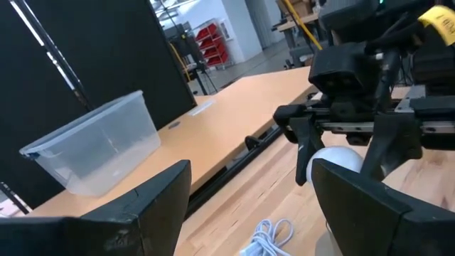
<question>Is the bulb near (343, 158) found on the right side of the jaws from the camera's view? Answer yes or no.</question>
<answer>yes</answer>
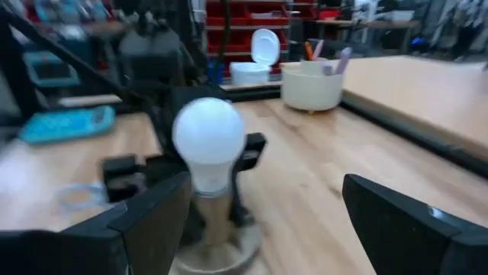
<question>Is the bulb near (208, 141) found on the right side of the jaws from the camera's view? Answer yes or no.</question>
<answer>no</answer>
